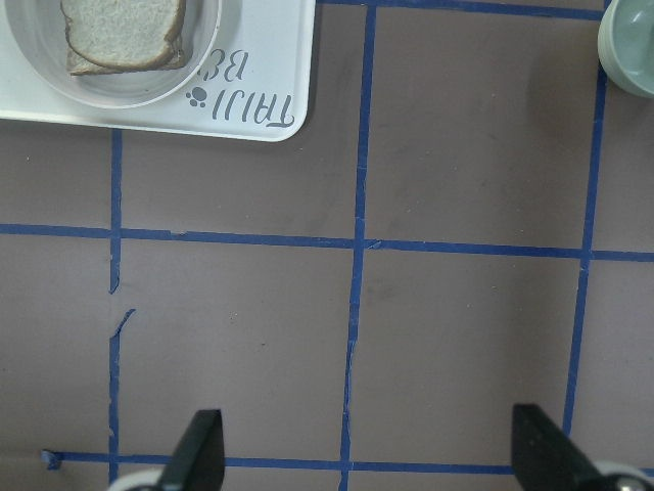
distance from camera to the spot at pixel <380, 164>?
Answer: 478 mm
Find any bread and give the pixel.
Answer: <124, 25>
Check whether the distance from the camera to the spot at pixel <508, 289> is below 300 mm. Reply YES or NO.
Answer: NO
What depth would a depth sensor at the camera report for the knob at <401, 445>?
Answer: knob not found
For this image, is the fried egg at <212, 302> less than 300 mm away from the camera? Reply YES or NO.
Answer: not in frame
